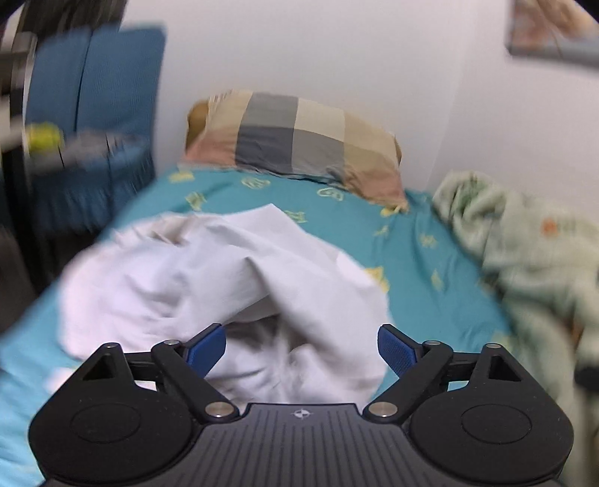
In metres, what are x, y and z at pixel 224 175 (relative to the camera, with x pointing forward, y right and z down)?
(0.680, -0.201, -0.224)

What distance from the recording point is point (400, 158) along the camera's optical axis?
42.54 inches

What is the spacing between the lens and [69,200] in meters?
0.628

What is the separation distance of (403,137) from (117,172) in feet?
3.769

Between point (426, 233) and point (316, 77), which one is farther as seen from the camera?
point (316, 77)

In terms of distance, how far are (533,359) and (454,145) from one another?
43.82 inches

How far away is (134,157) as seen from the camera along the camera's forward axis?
726 mm

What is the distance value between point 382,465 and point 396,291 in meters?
0.395

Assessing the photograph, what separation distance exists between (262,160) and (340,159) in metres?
0.248

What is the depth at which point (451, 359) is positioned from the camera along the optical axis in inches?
3.41

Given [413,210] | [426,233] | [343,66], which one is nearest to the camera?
[426,233]

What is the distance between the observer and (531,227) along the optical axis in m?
0.409

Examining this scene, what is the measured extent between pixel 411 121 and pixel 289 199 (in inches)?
33.71

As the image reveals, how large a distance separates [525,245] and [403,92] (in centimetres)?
94.2

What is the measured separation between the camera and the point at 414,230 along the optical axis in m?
0.674

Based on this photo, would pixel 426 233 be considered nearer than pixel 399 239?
No

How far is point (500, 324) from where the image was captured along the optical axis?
397mm

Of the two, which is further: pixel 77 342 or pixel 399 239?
pixel 399 239

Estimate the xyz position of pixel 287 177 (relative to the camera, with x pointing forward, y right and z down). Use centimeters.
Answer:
(76.9, -4.2, -23.9)

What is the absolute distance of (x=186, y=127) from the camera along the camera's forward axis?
992 mm

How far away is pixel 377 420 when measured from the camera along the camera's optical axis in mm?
57

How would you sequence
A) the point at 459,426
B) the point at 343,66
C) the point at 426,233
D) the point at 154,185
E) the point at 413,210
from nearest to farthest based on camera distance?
the point at 459,426
the point at 154,185
the point at 426,233
the point at 413,210
the point at 343,66

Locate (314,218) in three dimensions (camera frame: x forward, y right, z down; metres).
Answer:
(0.564, 0.025, -0.088)
